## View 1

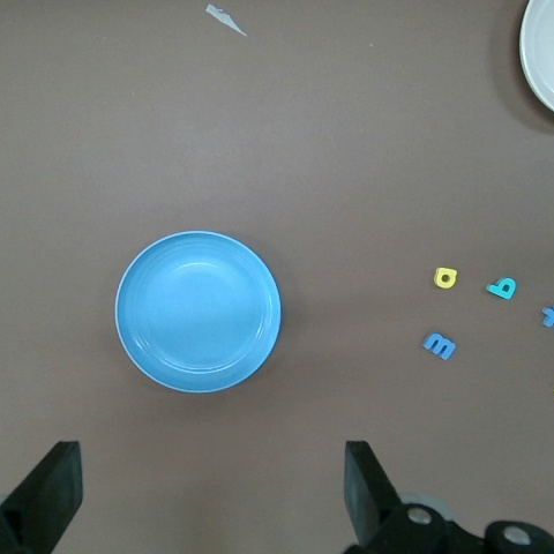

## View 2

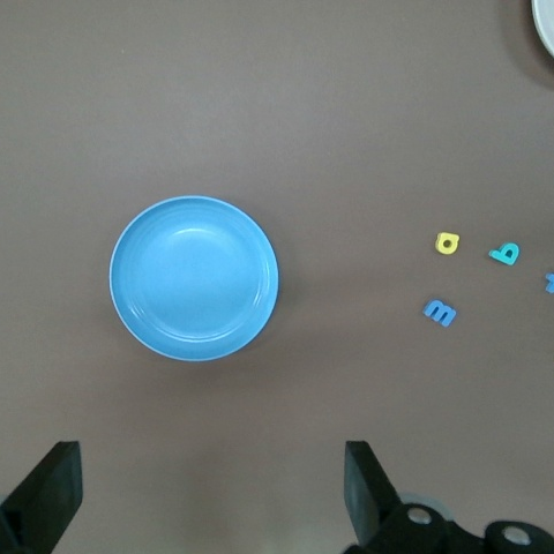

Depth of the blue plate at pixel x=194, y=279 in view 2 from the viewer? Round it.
About 54 cm

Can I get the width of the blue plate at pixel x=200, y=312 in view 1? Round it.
About 20 cm

